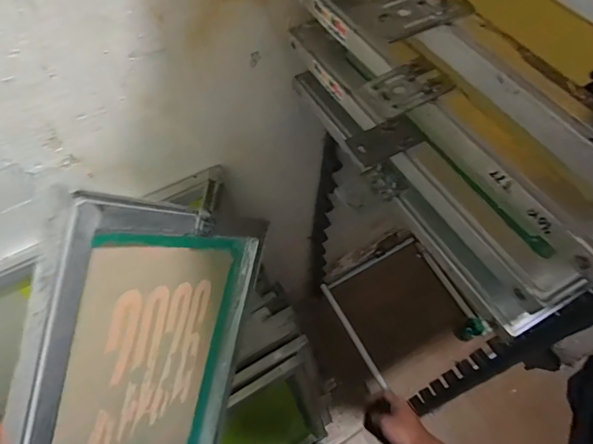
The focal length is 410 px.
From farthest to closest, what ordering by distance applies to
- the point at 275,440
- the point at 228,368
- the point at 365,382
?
1. the point at 365,382
2. the point at 275,440
3. the point at 228,368

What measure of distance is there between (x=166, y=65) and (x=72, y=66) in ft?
0.420

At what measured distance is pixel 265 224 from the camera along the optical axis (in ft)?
2.530

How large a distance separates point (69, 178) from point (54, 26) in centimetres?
23.5

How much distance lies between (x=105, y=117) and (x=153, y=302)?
27.0cm

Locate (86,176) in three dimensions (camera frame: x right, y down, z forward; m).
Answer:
(-0.329, -0.071, 0.619)

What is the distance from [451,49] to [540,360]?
59.67 inches

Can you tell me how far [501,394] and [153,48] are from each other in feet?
5.148

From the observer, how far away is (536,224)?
346mm

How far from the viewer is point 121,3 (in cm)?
47.1

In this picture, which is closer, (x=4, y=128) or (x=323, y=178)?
(x=4, y=128)

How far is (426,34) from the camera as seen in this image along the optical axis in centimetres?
34.2

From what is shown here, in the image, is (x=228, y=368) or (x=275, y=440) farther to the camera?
(x=275, y=440)

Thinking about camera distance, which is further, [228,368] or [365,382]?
[365,382]

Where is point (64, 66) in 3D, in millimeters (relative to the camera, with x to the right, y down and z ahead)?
(-284, -189, 485)

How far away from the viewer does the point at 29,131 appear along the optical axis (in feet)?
1.715

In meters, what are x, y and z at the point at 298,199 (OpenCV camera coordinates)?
(0.001, -0.053, 0.976)

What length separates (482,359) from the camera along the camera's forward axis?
0.764 m

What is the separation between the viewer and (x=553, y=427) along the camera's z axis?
1.394 meters

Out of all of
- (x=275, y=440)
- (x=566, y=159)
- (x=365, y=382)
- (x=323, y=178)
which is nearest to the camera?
(x=566, y=159)

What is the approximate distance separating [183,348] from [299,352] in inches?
18.84

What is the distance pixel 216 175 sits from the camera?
761mm

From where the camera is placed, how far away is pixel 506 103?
0.308 meters
